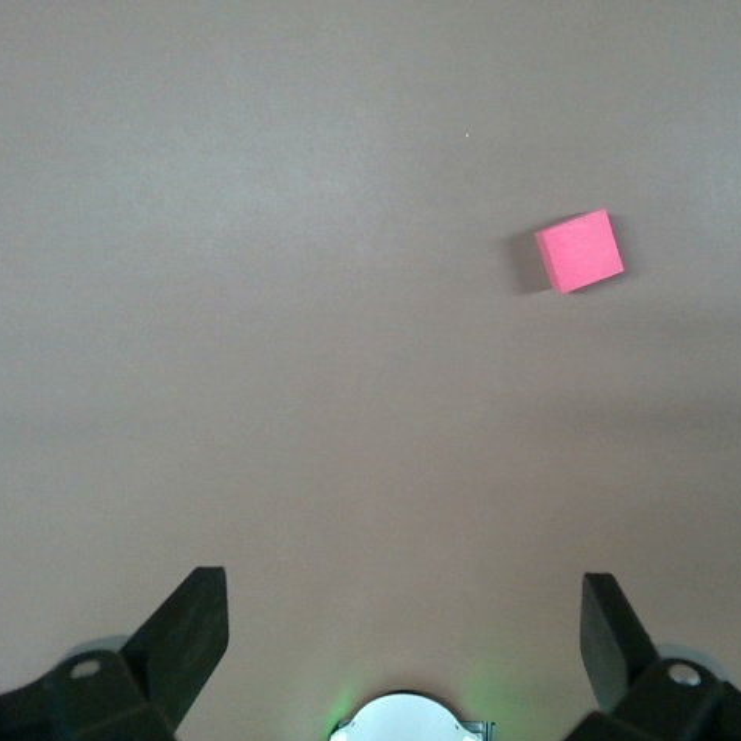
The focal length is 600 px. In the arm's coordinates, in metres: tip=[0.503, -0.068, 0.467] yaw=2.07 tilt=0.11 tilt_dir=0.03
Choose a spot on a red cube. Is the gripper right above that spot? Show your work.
Red cube: pixel (580, 250)
Going straight down, the gripper lands at: (456, 354)
Gap right in the picture ≈ 0.115 m
Gap up in the picture ≈ 0.102 m
Picture right, in the arm's axes = (cos(yaw), sin(yaw)) = (cos(2.07), sin(2.07)) = (-0.479, 0.878)
Picture up, in the arm's axes = (-sin(yaw), cos(yaw)) = (-0.878, -0.479)
Move = gap right × picture right + gap up × picture up = 0.115 × (-0.479, 0.878) + 0.102 × (-0.878, -0.479) = (-0.145, 0.052) m
Goal = tip + move = (0.503, -0.068) + (-0.145, 0.052) = (0.358, -0.016) m
Length of the move = √((-0.145)² + 0.052²) = 0.154 m
Lined up (within 0.02 m)? 0.154 ≥ 0.02, so no
